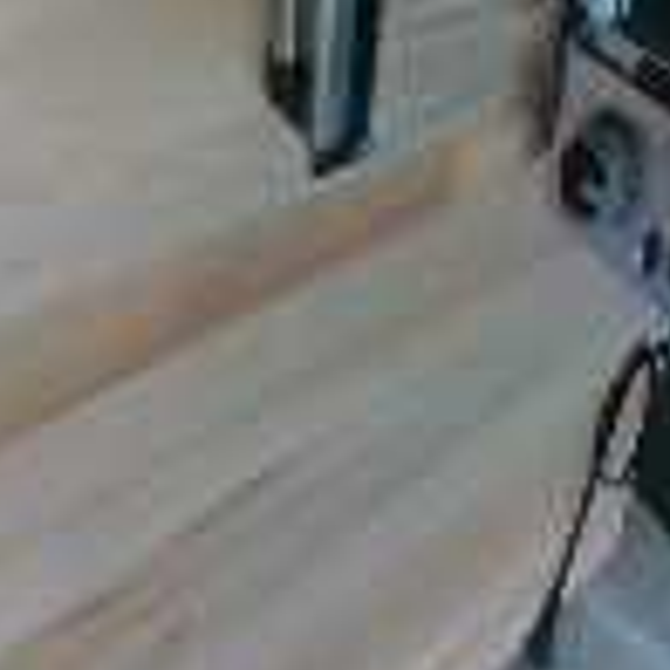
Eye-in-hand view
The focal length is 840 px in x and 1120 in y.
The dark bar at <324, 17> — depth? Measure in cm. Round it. 30
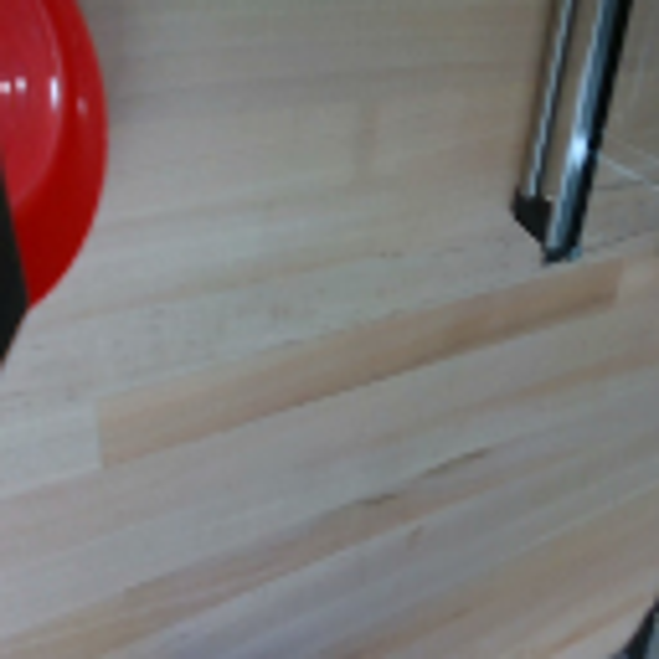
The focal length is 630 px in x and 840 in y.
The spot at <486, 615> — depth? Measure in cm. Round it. 60
